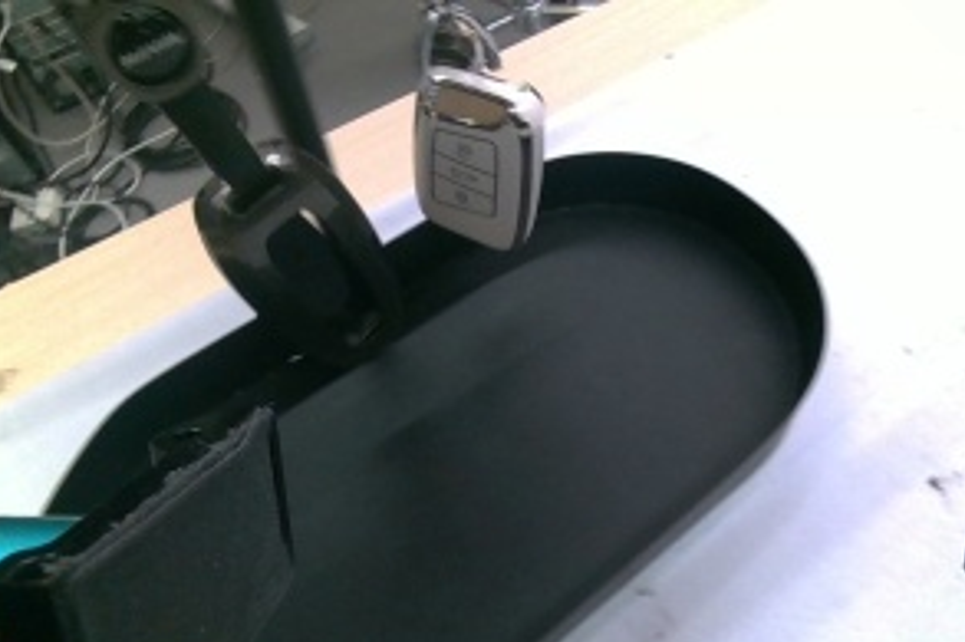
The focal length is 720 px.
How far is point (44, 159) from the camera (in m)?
1.25
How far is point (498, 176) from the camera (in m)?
0.21
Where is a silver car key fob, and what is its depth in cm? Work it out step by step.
Location: (482, 113)
Edge pixels: (479, 74), (479, 241)
Size in the image = 241 − 74 = 167 px
True size ≈ 4.9 cm
Distance from the camera = focal length × true size ÷ size in the image = 720 × 4.9 ÷ 167 = 21.1 cm
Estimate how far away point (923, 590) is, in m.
0.24
